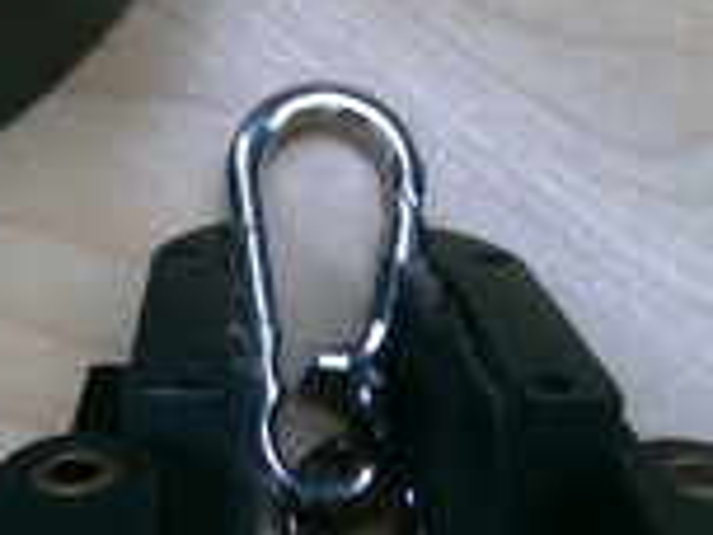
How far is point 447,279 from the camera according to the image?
9.0cm

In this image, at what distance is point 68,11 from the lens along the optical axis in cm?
10.4

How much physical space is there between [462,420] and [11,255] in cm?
5.7

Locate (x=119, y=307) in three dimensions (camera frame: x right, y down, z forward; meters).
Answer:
(-0.026, 0.004, 0.111)

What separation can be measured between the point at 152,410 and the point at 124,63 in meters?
0.06

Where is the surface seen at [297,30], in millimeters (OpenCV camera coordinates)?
(-7, -28, 120)

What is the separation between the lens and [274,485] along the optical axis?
93 mm

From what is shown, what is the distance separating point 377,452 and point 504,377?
0.02 m

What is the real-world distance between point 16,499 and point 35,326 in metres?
0.05

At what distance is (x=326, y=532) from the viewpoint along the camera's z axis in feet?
0.30

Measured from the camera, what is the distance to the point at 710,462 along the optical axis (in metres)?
0.07

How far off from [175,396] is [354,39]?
0.06 meters

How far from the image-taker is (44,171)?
0.11 metres

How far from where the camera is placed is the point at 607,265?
0.388 feet

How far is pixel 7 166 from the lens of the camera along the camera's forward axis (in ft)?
0.37

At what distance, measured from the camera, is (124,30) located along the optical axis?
11.8 centimetres

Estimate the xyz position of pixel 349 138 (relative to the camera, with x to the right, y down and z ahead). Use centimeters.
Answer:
(-0.1, -1.5, 11.8)
